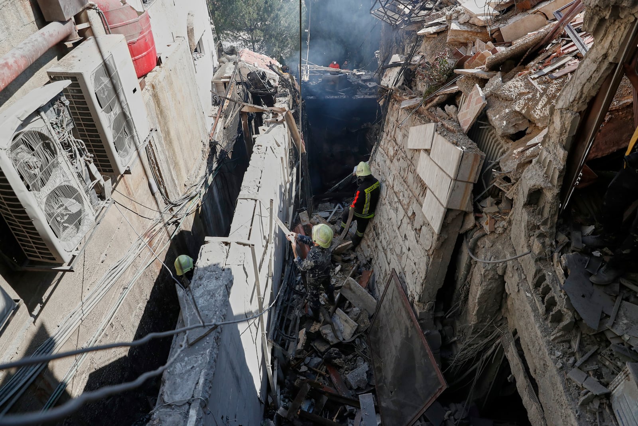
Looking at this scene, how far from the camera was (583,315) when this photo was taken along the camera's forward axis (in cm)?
296

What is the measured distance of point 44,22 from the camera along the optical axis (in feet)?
12.7

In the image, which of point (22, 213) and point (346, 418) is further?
point (346, 418)

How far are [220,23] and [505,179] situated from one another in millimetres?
22899

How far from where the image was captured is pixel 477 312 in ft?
14.3

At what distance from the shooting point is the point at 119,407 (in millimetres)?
4770

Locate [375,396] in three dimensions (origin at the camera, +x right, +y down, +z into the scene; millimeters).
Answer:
(830, 2693, 5711)

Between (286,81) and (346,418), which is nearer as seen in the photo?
(346,418)

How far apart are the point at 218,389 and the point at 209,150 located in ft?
23.8

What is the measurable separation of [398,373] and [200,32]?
12869 mm

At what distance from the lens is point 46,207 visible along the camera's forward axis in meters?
3.02

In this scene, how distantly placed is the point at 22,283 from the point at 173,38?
8.80 metres

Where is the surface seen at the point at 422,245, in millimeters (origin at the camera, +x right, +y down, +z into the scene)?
(1360, 425, 5102)

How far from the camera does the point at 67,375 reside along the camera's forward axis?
3924 mm

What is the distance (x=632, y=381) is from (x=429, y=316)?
2.70m

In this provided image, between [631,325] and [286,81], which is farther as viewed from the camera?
[286,81]

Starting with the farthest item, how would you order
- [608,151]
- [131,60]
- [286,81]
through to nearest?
[286,81]
[131,60]
[608,151]

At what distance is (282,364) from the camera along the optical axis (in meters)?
5.92

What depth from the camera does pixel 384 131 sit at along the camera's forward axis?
8.07 meters

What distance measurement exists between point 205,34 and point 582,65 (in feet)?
46.5

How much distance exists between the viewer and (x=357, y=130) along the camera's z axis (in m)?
13.1

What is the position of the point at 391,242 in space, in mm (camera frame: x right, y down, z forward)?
(1219, 490, 6535)

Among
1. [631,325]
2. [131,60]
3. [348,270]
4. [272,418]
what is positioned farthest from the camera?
[348,270]
